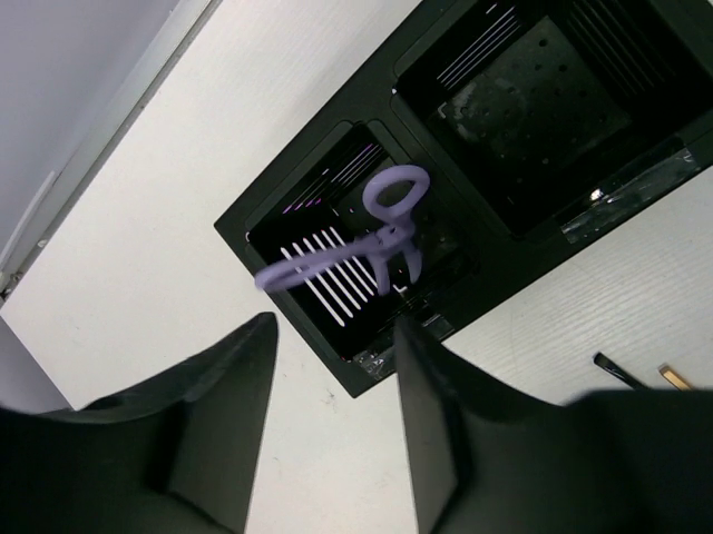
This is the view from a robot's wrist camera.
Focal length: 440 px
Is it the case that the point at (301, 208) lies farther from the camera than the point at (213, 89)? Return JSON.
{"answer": false}

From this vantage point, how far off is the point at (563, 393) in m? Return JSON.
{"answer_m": 0.299}

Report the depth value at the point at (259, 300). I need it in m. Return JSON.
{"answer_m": 0.366}

